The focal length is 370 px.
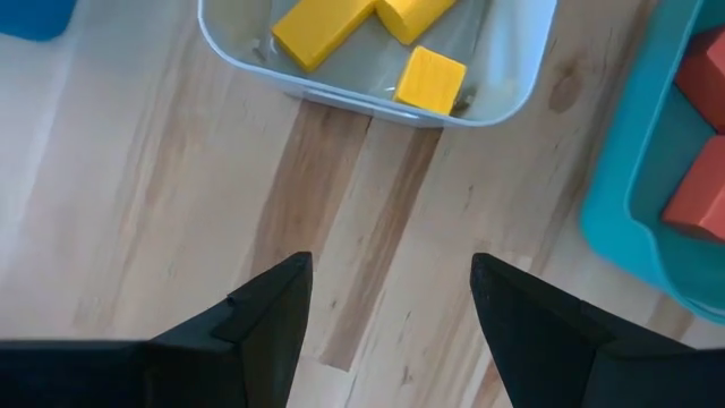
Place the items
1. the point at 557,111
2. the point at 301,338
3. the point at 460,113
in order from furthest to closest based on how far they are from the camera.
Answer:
1. the point at 557,111
2. the point at 460,113
3. the point at 301,338

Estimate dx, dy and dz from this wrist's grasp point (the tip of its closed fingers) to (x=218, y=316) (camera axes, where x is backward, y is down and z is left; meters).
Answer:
(0.043, 0.001, 0.037)

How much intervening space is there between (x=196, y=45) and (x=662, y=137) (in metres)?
0.297

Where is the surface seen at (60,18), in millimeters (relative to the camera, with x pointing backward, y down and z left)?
(-207, -107, 173)

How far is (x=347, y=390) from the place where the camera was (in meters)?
0.245

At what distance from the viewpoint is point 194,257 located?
9.05 inches

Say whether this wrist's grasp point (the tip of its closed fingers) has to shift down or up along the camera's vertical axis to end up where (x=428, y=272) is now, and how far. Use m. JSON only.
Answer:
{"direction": "down", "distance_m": 0.023}

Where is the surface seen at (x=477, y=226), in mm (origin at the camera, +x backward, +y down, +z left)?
(-237, 12, -73)

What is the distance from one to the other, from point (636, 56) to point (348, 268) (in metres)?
0.228

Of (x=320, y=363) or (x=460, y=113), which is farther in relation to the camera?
(x=320, y=363)

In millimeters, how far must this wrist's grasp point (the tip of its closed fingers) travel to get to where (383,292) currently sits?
134

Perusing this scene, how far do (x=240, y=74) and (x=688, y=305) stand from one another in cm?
26.9

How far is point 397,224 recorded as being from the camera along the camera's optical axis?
23.4 centimetres

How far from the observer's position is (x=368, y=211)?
0.232m

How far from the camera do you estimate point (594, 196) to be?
21.9 centimetres

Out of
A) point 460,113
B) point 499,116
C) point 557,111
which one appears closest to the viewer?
point 499,116

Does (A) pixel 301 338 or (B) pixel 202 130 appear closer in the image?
(A) pixel 301 338

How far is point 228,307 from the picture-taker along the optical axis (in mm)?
70

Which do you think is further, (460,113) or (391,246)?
(391,246)

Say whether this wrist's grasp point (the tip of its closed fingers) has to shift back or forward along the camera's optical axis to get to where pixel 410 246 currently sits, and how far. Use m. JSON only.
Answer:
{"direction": "forward", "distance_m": 0.126}

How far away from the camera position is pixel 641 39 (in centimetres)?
23.0

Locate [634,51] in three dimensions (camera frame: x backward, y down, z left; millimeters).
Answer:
(-231, -99, -172)

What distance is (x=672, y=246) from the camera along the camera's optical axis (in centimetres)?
24.1

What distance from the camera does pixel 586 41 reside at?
22.9 cm

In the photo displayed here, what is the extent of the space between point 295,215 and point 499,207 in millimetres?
130

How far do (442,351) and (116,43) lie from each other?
27.9cm

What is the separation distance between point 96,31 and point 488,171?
251 mm
